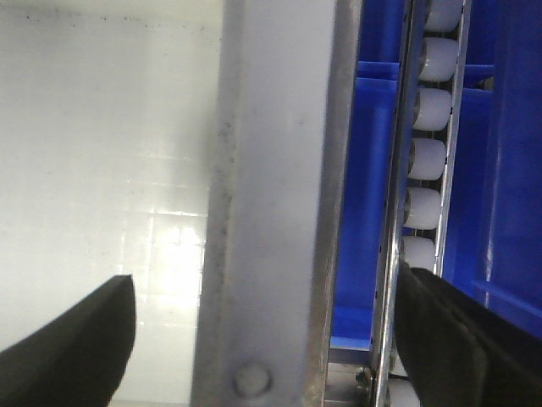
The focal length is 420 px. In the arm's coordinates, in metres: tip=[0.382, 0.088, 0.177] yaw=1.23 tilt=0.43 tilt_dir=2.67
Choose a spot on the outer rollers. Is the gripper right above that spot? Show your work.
Outer rollers: at (428, 111)
Going straight down, the gripper lands at: (272, 293)
Error right in the image: about 0.125 m
Error up in the image: about 0.099 m
Image right, in the arm's axes = (cos(yaw), sin(yaw)) = (cos(1.23), sin(1.23)) = (0.334, 0.942)
Image up, in the arm's axes = (-sin(yaw), cos(yaw)) = (-0.942, 0.334)
Move = error right * image right + error up * image up = 0.125 * (0.334, 0.942) + 0.099 * (-0.942, 0.334) = (-0.052, 0.151) m
Target = tip + move = (0.382, 0.088) + (-0.052, 0.151) = (0.330, 0.239) m
Length of the move = sqrt((-0.052)^2 + 0.151^2) = 0.160 m
Lined up (within 0.02 m)? 0.160 >= 0.02, so no
